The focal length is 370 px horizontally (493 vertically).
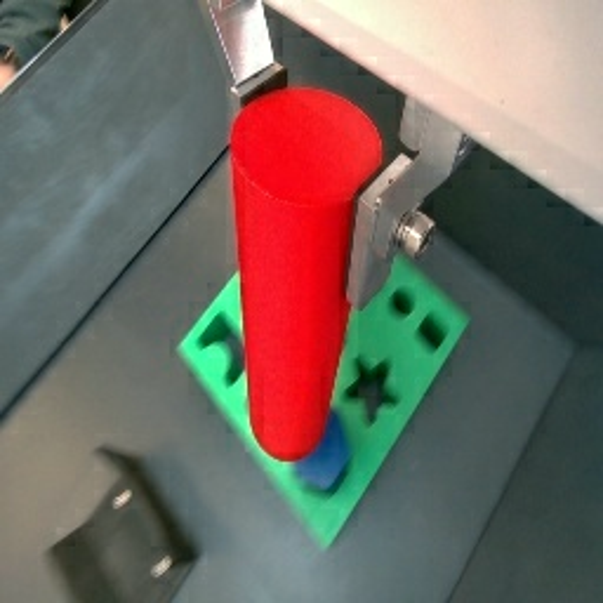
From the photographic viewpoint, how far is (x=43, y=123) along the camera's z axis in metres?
0.47

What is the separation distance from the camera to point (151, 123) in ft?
1.70

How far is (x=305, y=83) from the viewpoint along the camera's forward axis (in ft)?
1.74

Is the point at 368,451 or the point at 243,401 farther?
the point at 243,401

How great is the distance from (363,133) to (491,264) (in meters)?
0.39

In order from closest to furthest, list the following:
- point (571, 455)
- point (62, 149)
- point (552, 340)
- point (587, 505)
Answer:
point (587, 505), point (571, 455), point (552, 340), point (62, 149)

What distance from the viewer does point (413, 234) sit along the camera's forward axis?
0.10 meters

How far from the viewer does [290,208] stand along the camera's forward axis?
108mm

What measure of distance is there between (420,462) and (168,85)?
50.0 centimetres

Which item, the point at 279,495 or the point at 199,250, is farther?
the point at 199,250

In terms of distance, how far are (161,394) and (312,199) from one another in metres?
0.41

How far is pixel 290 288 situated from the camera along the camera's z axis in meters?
0.13

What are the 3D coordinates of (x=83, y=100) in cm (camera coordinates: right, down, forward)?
(-28.0, -20.0, 48.2)

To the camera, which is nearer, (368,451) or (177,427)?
(368,451)

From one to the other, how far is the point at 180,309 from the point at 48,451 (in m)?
0.21

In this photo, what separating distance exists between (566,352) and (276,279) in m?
0.43

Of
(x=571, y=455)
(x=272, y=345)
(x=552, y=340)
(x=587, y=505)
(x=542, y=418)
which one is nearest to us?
(x=272, y=345)

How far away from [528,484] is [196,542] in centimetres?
35.4

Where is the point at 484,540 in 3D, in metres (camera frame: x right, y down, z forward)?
(0.192, 0.182, 0.368)

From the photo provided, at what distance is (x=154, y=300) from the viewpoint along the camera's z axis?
1.659ft

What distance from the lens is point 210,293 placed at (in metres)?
0.50

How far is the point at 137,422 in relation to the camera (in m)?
0.46

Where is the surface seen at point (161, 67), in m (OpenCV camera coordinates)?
(-0.189, -0.249, 0.517)
